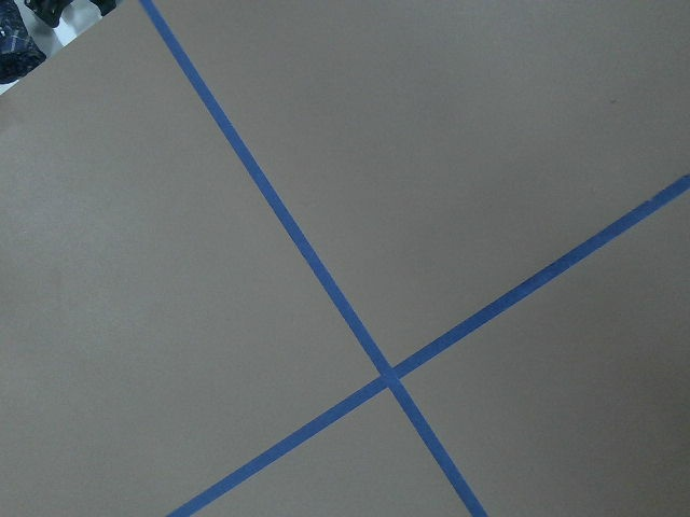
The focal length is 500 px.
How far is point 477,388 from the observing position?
1.252 feet

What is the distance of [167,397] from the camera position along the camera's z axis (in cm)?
41.5

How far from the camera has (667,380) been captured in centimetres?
36.3

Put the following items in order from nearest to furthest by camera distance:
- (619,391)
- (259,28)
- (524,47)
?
(619,391) < (524,47) < (259,28)

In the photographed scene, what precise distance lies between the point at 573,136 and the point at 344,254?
0.199 metres

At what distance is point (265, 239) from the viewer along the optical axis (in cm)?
41.4

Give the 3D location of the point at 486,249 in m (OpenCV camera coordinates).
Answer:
(0.109, -0.009, 0.388)

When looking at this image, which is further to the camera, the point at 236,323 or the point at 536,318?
the point at 236,323

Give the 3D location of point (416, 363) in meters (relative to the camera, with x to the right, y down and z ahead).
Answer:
(0.055, 0.079, 0.389)

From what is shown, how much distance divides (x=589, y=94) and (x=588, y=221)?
99 mm

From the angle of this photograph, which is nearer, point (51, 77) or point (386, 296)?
point (386, 296)

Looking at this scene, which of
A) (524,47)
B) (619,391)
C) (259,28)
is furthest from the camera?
(259,28)

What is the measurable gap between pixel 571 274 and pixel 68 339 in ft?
1.370

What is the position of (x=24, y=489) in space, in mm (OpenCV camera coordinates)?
(-275, 196, 427)

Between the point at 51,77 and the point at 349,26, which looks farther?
the point at 51,77

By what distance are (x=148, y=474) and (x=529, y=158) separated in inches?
15.70

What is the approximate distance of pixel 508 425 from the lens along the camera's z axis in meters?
0.376

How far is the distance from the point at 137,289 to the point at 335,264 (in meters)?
0.172

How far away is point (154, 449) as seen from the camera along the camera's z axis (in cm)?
41.3

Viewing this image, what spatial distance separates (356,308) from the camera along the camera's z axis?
39.9cm

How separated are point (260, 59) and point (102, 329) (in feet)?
0.874

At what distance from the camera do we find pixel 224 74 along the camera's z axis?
43.0 centimetres

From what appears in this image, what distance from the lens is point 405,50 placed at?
0.409 meters
